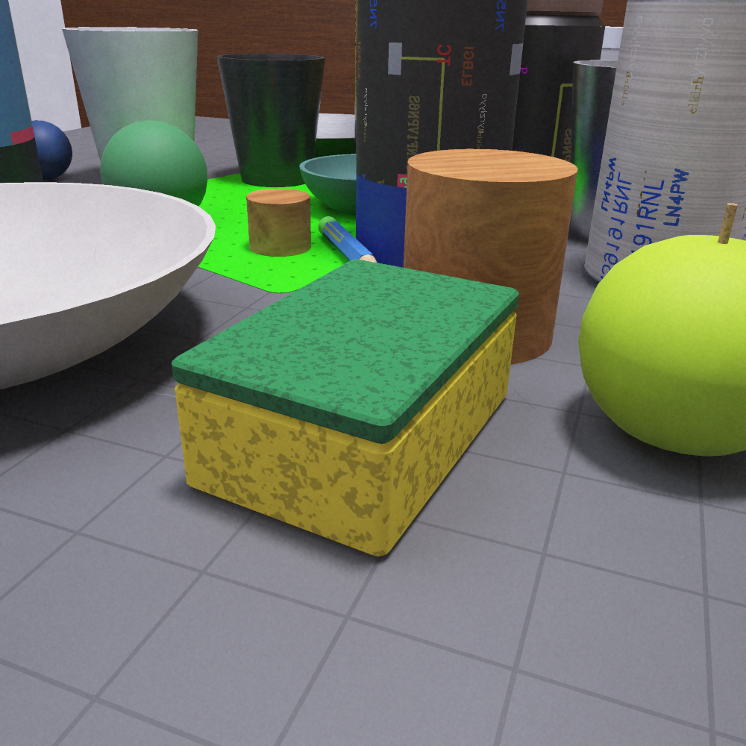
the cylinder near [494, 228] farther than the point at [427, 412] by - 0.07 meters
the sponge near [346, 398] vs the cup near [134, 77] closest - the sponge
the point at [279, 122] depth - 0.47 meters
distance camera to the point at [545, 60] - 0.40 meters
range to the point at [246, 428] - 0.16 meters
